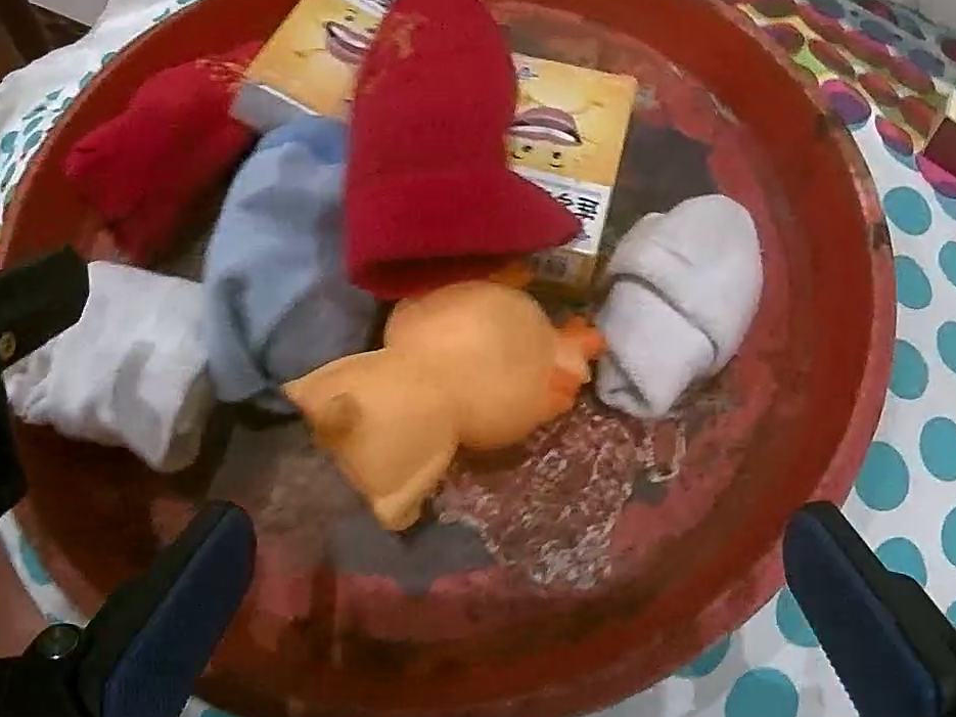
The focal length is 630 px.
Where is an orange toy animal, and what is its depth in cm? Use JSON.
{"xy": [472, 365], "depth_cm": 15.5}
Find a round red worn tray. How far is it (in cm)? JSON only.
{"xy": [570, 569], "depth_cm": 17.0}
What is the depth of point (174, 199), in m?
0.198
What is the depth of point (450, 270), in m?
0.163
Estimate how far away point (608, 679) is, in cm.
12.4
